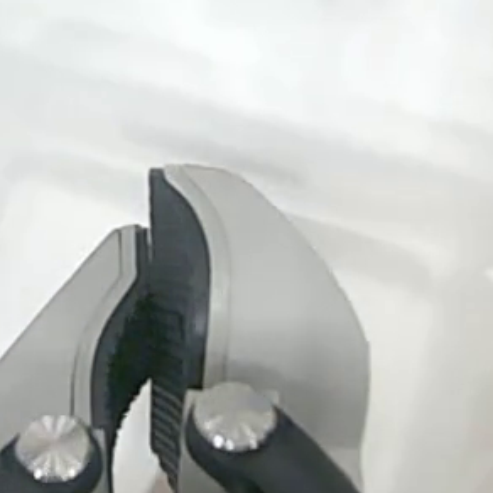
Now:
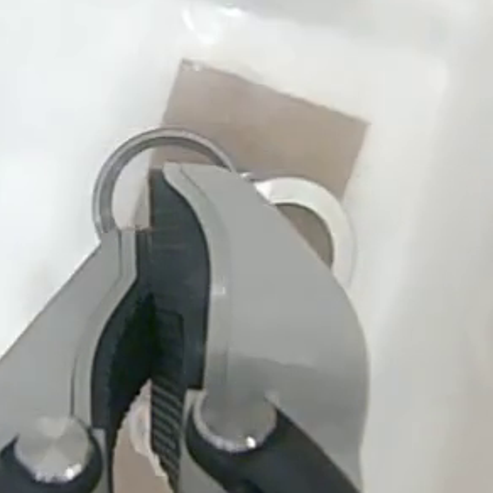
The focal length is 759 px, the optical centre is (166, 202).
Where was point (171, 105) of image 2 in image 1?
hidden
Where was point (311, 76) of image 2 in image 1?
hidden
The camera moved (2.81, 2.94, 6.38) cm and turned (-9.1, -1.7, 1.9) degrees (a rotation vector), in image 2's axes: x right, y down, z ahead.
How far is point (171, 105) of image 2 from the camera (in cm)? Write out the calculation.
Same point in image 1: hidden, so can't triangulate
Depth ~ 23.9 cm
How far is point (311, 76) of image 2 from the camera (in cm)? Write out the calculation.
Same point in image 1: hidden, so can't triangulate
Depth ~ 23.7 cm
